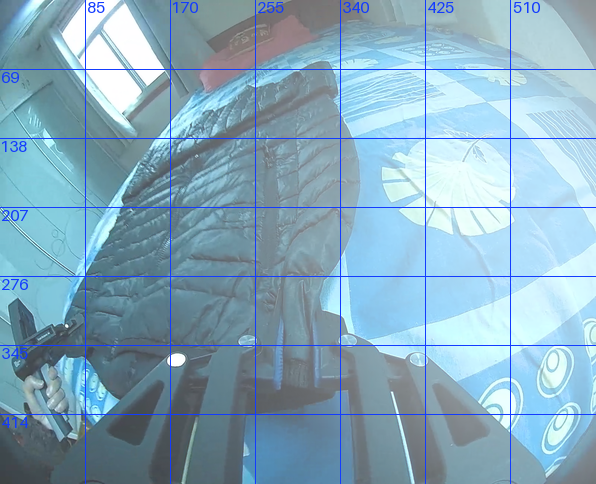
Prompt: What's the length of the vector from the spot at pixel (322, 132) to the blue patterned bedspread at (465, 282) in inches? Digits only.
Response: 8.2

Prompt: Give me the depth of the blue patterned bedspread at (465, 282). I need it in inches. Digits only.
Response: 4.8

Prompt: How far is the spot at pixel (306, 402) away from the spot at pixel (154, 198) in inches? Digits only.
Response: 16.1

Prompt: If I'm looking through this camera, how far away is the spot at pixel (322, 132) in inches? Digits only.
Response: 9.4

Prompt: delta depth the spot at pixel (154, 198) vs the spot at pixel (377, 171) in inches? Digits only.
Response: 5.9

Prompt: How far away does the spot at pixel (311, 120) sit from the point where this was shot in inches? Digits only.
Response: 10.8

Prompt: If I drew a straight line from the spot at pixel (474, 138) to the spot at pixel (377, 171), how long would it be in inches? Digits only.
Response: 5.1

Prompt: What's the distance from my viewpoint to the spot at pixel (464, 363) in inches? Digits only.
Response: 3.8

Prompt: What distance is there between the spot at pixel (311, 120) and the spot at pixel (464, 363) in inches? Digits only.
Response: 12.0

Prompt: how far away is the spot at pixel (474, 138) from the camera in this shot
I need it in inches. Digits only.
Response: 7.0

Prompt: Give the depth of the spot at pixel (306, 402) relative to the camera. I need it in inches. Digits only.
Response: 4.2

